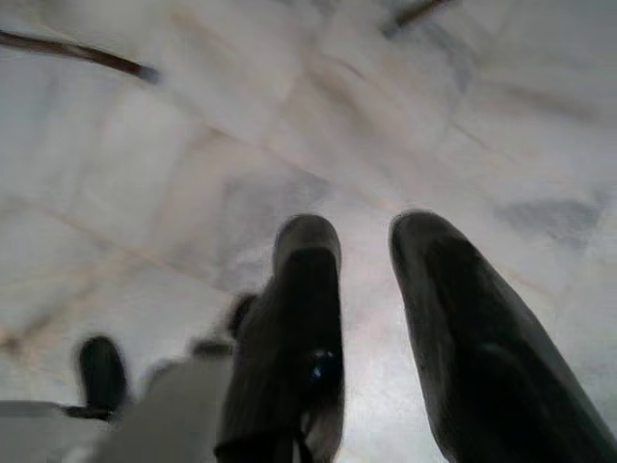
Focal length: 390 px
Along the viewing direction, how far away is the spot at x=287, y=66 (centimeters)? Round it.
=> 68 centimeters
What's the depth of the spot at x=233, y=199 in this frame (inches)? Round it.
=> 26 inches
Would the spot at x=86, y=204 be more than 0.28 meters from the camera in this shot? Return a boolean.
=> true
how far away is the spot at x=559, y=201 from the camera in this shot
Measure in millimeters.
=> 699 millimeters
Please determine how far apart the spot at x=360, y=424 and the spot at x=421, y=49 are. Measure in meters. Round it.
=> 0.66 meters
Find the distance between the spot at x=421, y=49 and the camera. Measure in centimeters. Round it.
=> 70 centimeters
